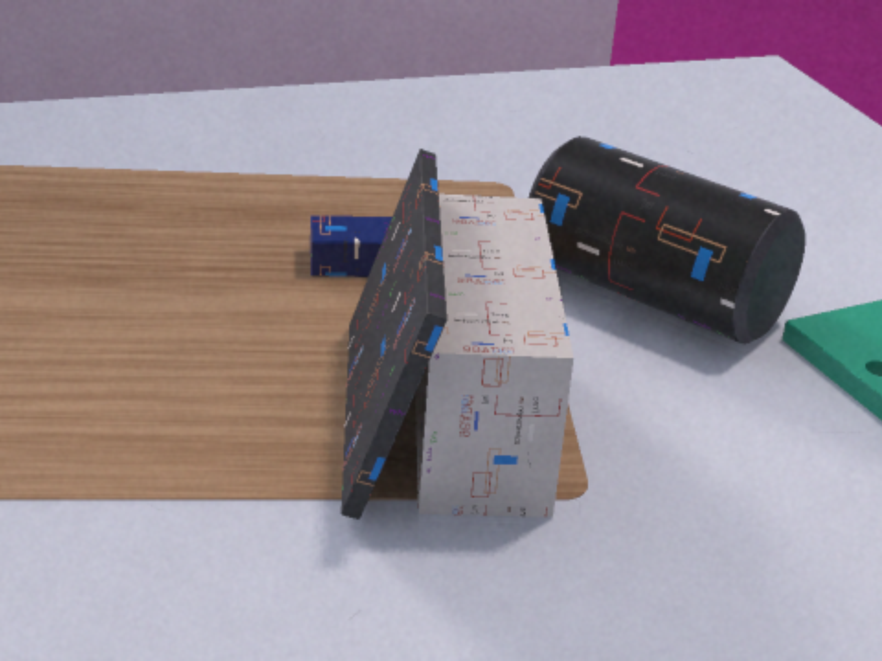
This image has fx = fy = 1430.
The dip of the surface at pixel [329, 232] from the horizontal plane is 1°.
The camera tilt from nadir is 59°.
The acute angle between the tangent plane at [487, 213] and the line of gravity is 90°.
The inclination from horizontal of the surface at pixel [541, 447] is 90°.
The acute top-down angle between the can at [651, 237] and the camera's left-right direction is 37°.
